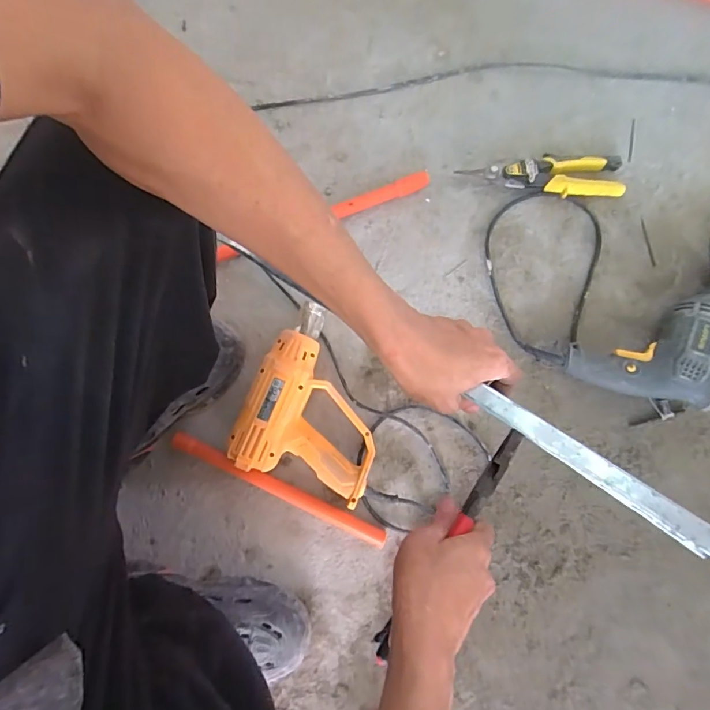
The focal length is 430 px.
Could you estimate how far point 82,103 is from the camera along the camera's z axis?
206 millimetres

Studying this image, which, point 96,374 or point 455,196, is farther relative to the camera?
point 455,196

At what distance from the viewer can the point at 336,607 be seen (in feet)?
1.861

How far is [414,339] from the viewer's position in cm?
30.7

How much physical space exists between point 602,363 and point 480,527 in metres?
0.340

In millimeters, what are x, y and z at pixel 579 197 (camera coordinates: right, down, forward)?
(350, -246, 661)

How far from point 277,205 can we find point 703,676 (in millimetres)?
758

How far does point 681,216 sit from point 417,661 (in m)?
0.747

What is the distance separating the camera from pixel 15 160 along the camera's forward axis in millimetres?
257

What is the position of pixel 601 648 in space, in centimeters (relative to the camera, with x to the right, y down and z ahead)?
(31.9, 38.1, 55.1)

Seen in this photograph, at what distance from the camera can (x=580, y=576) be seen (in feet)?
1.862

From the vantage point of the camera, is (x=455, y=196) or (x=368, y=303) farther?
(x=455, y=196)

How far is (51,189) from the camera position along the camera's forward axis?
256 mm

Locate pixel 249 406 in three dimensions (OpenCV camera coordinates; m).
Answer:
(-0.138, 0.067, 0.556)

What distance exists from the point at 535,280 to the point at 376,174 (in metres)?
0.299

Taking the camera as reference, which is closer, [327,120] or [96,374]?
[96,374]

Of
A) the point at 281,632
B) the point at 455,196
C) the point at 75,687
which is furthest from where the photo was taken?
the point at 455,196

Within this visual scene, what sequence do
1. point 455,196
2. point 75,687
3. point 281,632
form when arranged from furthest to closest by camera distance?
point 455,196 > point 281,632 > point 75,687

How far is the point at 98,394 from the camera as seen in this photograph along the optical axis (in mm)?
274

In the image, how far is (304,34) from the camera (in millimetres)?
757

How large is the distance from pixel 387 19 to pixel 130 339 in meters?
0.770

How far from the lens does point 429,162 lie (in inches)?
26.83

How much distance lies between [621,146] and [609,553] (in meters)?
0.627
